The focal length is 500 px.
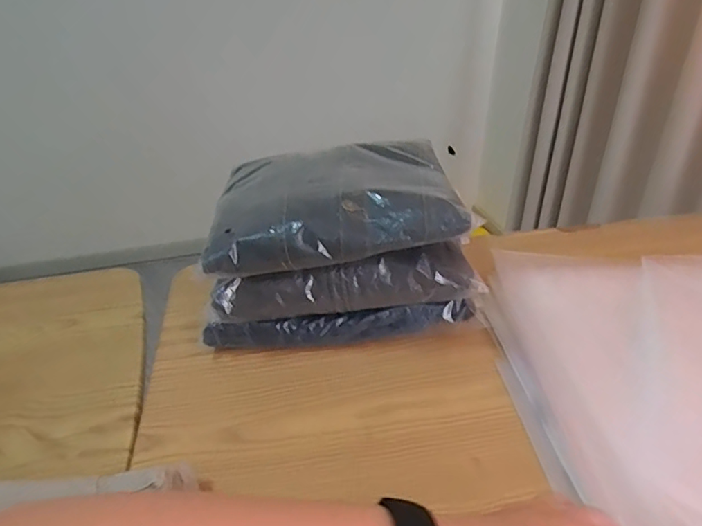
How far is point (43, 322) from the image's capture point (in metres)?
0.64

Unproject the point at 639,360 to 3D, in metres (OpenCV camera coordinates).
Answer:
(0.297, 0.100, 0.517)

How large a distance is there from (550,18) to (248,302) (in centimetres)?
128.2

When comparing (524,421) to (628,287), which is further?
(628,287)

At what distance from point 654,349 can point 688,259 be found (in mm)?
207

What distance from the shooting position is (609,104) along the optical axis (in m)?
1.28

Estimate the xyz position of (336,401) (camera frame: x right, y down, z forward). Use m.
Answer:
(-0.015, 0.142, 0.515)

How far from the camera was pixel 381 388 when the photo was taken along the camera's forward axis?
0.53 metres

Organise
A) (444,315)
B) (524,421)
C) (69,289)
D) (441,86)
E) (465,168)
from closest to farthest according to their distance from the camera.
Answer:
(524,421) < (444,315) < (69,289) < (441,86) < (465,168)

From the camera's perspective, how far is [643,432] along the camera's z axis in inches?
18.02

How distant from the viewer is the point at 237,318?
547 mm

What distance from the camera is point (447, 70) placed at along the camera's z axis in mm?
2025

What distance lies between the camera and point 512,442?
466 millimetres

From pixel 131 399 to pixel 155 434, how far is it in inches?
2.45

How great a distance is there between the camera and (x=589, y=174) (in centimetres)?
139.1

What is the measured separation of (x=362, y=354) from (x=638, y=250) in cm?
45.4

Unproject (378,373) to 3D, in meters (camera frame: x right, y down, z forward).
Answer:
(0.029, 0.119, 0.540)

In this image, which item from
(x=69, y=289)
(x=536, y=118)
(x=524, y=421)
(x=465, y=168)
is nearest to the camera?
(x=524, y=421)

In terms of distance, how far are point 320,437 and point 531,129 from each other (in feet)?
4.36

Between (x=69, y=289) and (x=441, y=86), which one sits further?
(x=441, y=86)

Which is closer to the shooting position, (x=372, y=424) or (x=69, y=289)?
(x=372, y=424)

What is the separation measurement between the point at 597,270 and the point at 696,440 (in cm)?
25.7

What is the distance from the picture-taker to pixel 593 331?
0.56 metres
